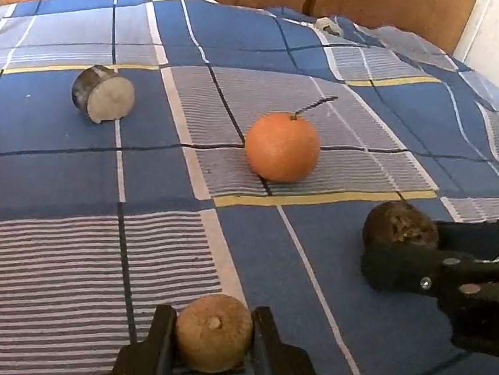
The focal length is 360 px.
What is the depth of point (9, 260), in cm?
13.2
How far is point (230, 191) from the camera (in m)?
0.183
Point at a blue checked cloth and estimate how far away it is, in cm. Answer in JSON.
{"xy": [29, 259], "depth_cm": 13.4}
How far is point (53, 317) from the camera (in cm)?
11.9
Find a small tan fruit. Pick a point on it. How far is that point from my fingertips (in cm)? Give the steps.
Where the fingertips would meet: at (210, 315), depth ≈ 13.1 cm
Small tan fruit: at (212, 341), depth ≈ 10.3 cm
Ahead = object depth − fingertip depth = 10.3 − 13.1 = -2.8 cm
Right of the fingertips ≈ 0.1 cm
Down from the fingertips ≈ 0.1 cm
Total distance = √(ahead² + right² + down²) = √((-2.8)² + 0.1² + 0.1²) = 2.8 cm
